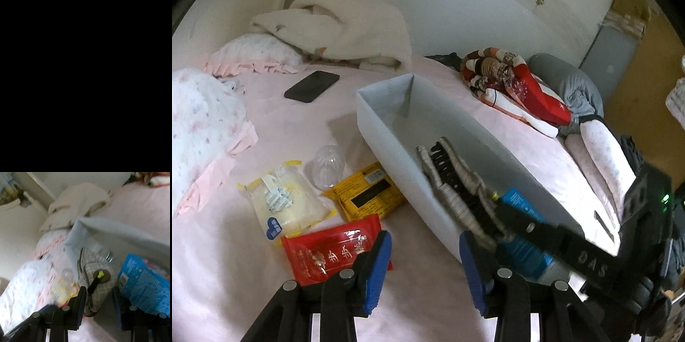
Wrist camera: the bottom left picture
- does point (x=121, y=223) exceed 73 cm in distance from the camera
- no
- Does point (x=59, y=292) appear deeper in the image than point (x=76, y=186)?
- no
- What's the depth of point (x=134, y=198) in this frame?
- 44.4 cm
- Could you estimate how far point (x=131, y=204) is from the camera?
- 41.2 cm
